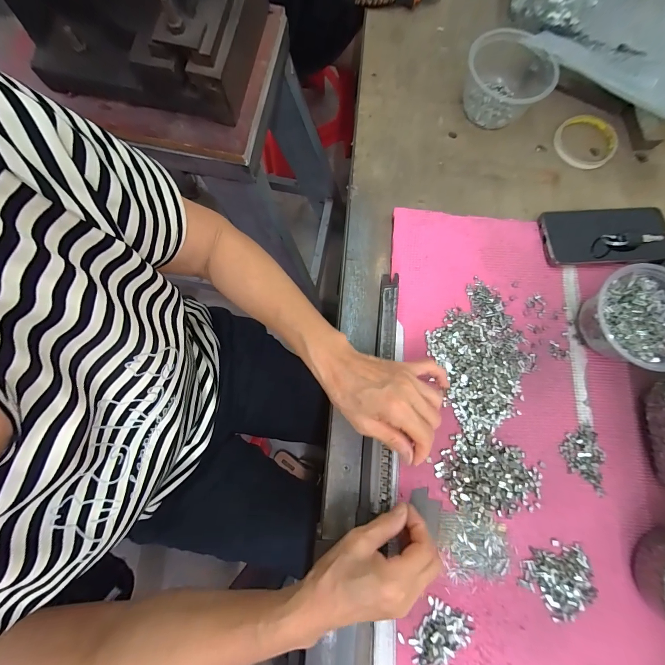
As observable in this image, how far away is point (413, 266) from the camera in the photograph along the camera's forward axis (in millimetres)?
394

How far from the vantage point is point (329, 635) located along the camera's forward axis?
317 millimetres

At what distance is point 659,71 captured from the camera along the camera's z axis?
42.3cm

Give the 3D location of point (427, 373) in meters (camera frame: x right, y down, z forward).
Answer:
(0.099, 0.042, 0.324)

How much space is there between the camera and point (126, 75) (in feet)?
1.419

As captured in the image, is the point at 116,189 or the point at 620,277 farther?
the point at 620,277

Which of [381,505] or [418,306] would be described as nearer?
[381,505]

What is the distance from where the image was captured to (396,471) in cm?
34.2

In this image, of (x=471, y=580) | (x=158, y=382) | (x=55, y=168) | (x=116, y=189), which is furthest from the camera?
(x=471, y=580)

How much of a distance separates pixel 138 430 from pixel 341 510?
0.226 metres

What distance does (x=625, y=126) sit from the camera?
0.452m

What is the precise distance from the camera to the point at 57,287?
18.8cm

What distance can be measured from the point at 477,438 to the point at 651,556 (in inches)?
7.63

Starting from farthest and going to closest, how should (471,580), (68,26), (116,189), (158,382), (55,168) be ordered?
(68,26)
(471,580)
(158,382)
(116,189)
(55,168)

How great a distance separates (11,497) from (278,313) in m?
0.226

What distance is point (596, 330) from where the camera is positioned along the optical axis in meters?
0.349

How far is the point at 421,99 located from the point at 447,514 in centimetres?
55.2

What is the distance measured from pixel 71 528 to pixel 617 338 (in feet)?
1.702

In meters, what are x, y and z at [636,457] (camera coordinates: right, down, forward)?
(0.346, 0.142, 0.356)

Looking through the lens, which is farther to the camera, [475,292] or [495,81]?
[495,81]

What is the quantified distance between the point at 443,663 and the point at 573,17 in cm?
84.2

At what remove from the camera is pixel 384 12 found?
0.480 metres

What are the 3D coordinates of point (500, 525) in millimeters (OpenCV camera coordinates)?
(181, 208, 337)
